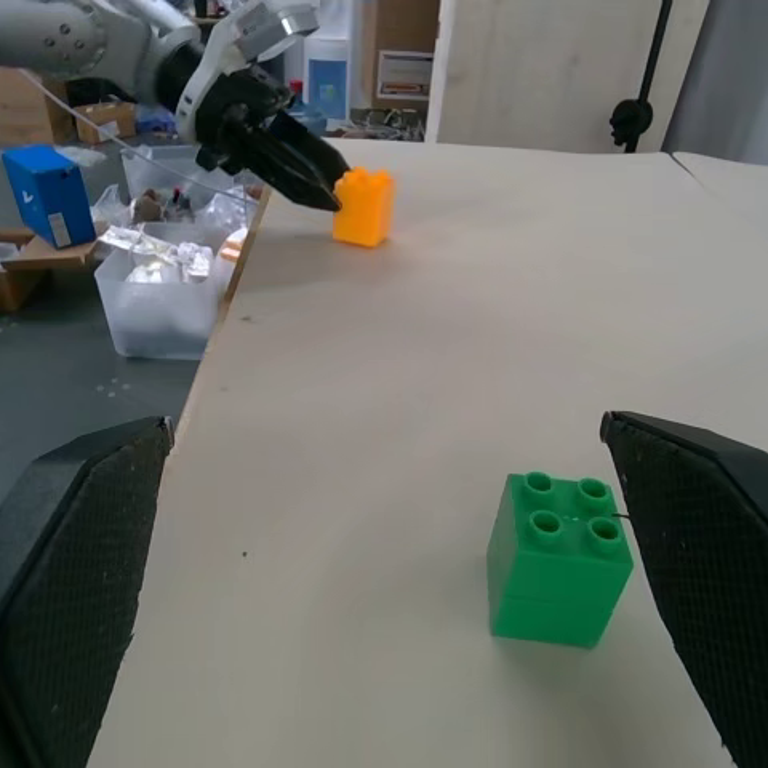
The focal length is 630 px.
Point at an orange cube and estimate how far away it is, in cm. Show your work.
Location: (364, 208)
Edge pixels: (361, 247), (366, 168)
Size in the image = sqrt((366 - 361)^2 + (247 - 168)^2) = 79 px
Actual size ≈ 5.0 cm
Distance = focal length * actual size / size in the image = 630 * 5.0 / 79 = 39.9 cm
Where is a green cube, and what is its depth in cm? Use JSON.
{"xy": [559, 559], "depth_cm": 17.0}
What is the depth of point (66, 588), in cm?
6.5
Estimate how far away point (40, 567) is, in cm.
6.1
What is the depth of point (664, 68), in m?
1.03
